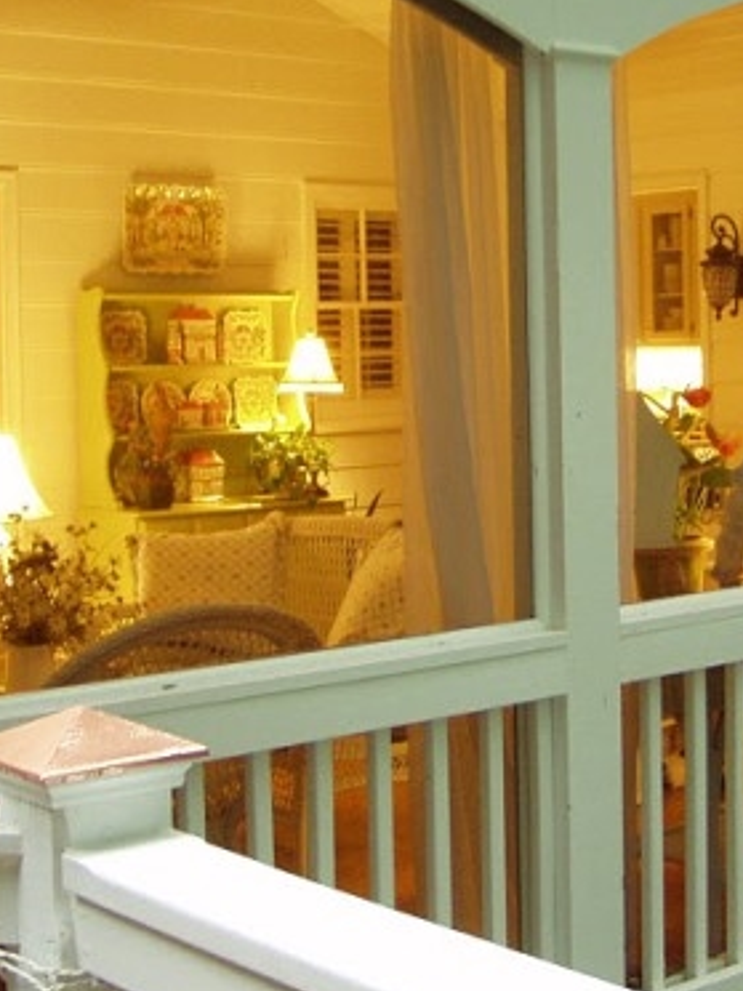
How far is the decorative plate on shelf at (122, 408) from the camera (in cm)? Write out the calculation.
Opposite edges: (120, 372), (120, 436)
Physical span ~ 26.1 cm
Apparent span = 436 - 372 = 64 px
Focal length ~ 1850 px
Distance from the camera = focal length * physical span / apparent span = 1850 * 26.1 / 64 = 754.5 cm
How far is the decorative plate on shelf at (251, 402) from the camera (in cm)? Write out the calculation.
Opposite edges: (254, 372), (254, 432)
Physical span ~ 26.2 cm
Apparent span = 432 - 372 = 60 px
Distance from the camera = focal length * physical span / apparent span = 1850 * 26.2 / 60 = 807.8 cm
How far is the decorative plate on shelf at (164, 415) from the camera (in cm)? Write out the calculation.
Opposite edges: (157, 379), (157, 444)
Physical span ~ 26.5 cm
Apparent span = 444 - 379 = 65 px
Distance from the camera = focal length * physical span / apparent span = 1850 * 26.5 / 65 = 754.2 cm
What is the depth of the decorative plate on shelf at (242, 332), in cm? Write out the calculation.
Opposite edges: (246, 306), (246, 365)
Physical span ~ 25.5 cm
Apparent span = 365 - 306 = 59 px
Distance from the camera = focal length * physical span / apparent span = 1850 * 25.5 / 59 = 799.6 cm
